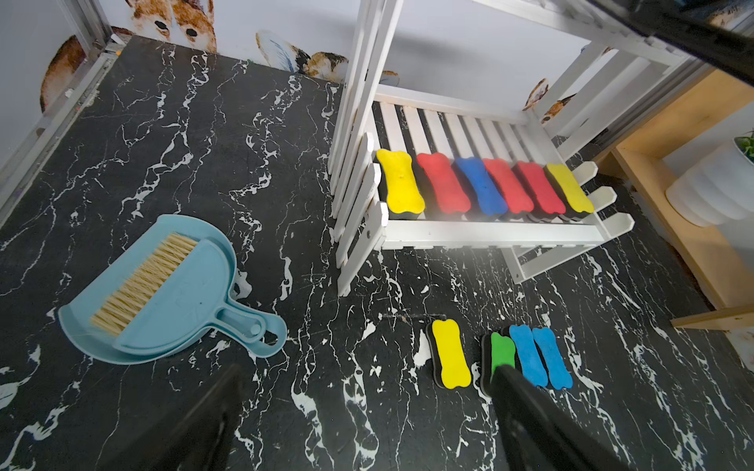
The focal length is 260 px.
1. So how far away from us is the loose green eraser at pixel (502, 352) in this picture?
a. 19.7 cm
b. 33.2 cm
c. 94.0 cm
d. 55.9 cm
b.
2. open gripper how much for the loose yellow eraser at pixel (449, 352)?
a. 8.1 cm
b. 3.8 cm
b.
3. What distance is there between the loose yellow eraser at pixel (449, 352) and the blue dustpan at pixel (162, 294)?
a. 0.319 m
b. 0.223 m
a.
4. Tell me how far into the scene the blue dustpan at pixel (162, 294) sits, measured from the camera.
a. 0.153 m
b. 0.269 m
b.
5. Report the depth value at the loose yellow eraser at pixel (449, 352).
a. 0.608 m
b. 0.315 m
b.
